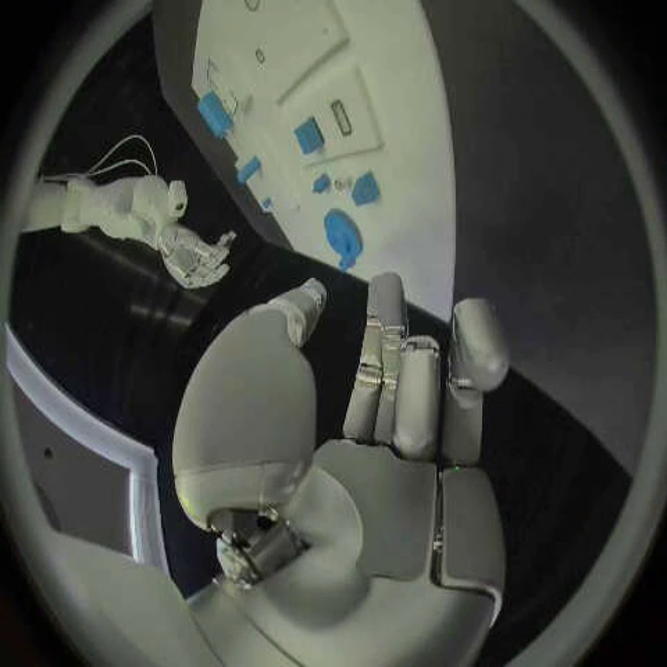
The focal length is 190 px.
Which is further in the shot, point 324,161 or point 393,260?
point 393,260

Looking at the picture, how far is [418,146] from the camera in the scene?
0.100 meters

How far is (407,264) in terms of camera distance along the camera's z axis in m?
0.197

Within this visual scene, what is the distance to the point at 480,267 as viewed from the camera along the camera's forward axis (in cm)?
13.2

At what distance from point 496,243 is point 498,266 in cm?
1.7

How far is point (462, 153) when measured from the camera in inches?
3.30

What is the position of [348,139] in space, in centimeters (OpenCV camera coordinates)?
(1.1, -12.8, 12.3)

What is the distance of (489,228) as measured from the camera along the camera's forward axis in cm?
10.4

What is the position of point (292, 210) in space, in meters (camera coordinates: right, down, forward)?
(-0.069, -0.162, 0.278)

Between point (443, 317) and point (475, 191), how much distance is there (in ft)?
0.443

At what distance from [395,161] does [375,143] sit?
0.020m

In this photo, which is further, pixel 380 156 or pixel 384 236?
pixel 384 236

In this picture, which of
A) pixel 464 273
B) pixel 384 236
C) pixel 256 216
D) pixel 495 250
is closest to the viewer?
pixel 495 250

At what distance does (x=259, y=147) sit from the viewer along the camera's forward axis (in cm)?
20.3

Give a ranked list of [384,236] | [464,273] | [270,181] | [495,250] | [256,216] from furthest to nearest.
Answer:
[256,216] > [270,181] > [384,236] > [464,273] > [495,250]

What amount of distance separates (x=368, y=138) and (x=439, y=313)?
0.172m

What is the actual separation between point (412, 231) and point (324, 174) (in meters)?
0.107

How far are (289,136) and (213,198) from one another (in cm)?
46.3

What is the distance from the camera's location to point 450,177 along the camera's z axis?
0.332 ft

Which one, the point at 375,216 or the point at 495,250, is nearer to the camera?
the point at 495,250

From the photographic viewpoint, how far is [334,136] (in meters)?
0.128

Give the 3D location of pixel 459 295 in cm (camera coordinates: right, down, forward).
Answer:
(12.9, -3.3, 17.0)

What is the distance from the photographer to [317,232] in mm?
284
